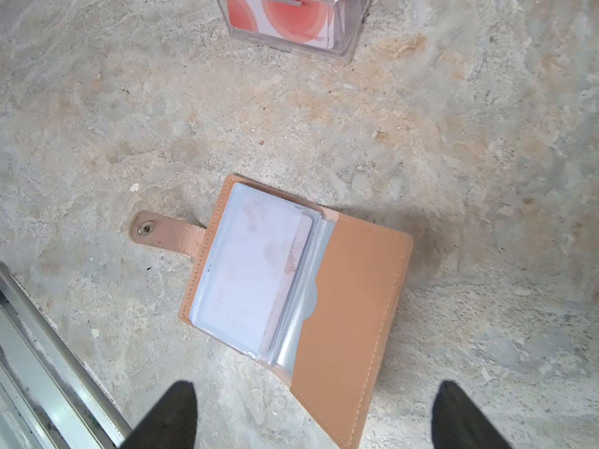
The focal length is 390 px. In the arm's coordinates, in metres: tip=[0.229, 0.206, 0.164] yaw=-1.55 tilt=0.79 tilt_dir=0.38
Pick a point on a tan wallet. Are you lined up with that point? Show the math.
Tan wallet: pixel (358, 280)
Where the gripper would land if lowered straight down: (385, 342)
Gap right in the image ≈ -0.015 m
Gap up in the image ≈ 0.028 m
Image right, in the arm's axes = (cos(yaw), sin(yaw)) = (cos(-1.55), sin(-1.55)) = (0.021, -1.000)
Image up, in the arm's axes = (-sin(yaw), cos(yaw)) = (1.000, 0.021)
Move = gap right × image right + gap up × image up = -0.015 × (0.021, -1.000) + 0.028 × (1.000, 0.021) = (0.028, 0.016) m
New position = tip + move = (0.229, 0.206) + (0.028, 0.016) = (0.257, 0.222) m
Length of the move = √(0.028² + 0.016²) = 0.032 m
Lined up (within 0.02 m)? 0.032 ≥ 0.02, so no
